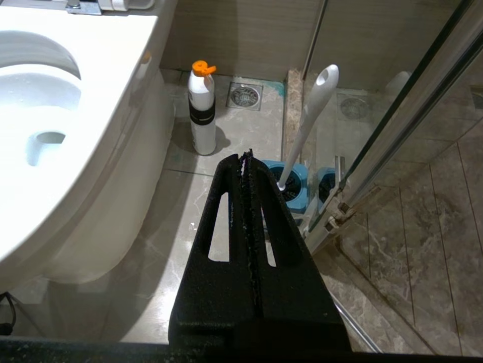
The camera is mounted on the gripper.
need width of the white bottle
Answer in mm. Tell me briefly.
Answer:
Maybe 57 mm.
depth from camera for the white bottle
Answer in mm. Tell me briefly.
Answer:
Approximately 671 mm.
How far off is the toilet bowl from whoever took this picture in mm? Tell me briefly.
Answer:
About 602 mm from the camera.
